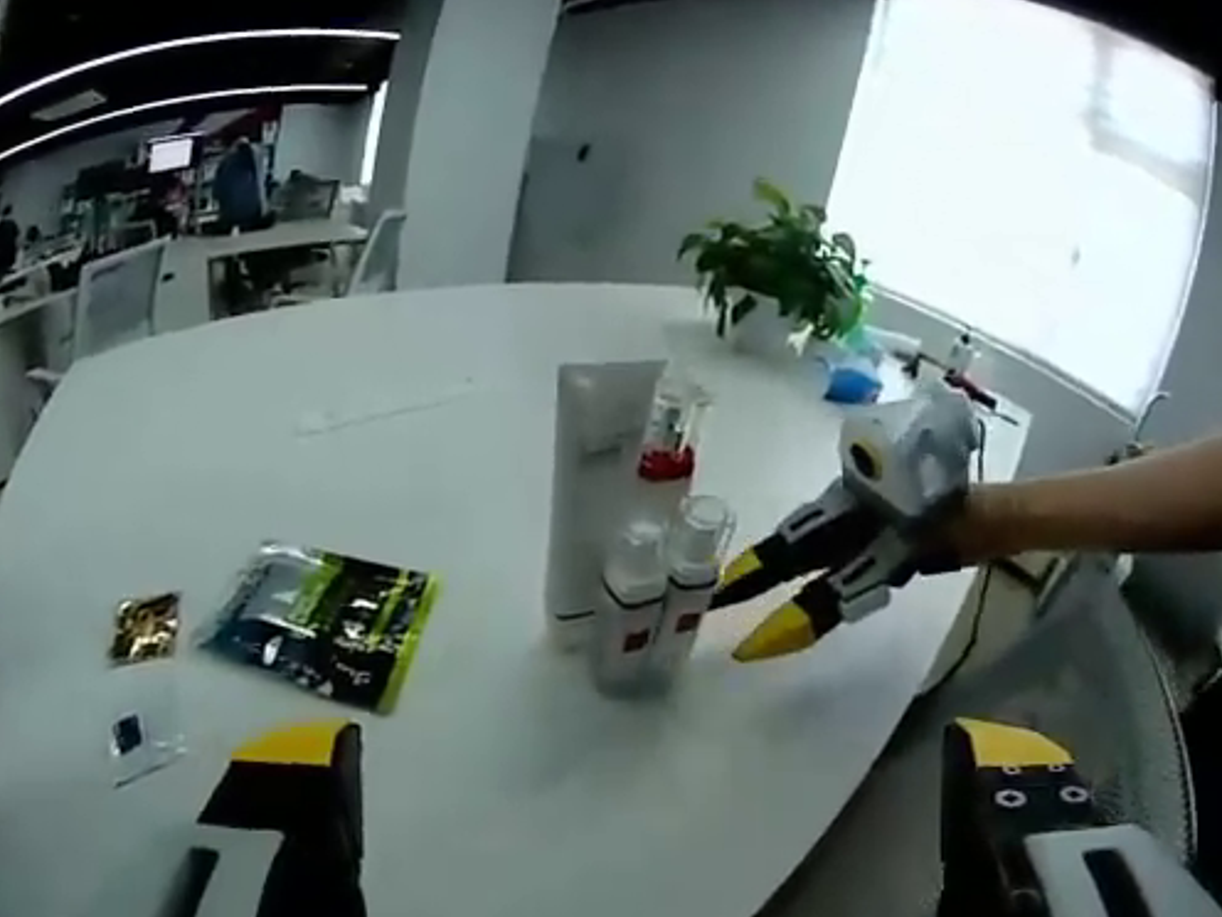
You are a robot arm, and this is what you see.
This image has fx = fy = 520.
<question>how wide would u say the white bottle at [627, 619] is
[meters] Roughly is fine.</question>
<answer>0.03</answer>
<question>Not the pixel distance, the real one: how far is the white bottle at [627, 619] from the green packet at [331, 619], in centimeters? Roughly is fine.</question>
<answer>20</answer>
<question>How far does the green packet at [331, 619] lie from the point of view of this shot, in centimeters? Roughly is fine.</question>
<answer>28</answer>
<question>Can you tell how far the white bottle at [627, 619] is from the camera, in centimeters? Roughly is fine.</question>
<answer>26</answer>
